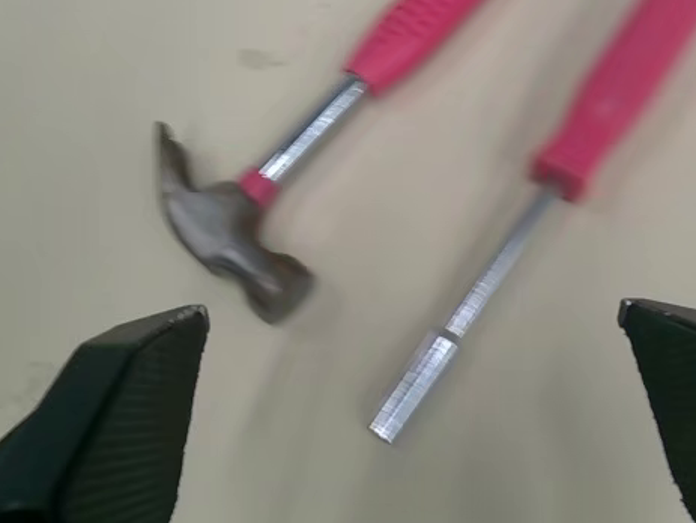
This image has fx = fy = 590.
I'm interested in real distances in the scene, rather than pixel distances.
**How far is pixel (373, 504) from pixel (662, 151)?**
135 mm

**how far pixel (111, 388) from pixel (245, 295)**
107 mm

**For this image, determine the depth of pixel (278, 359).**
179 mm

**From the viewpoint of this shot, is pixel (245, 295) under 110 mm away? Return a boolean.**
false

**camera to pixel (111, 388) distance pls**
68 mm

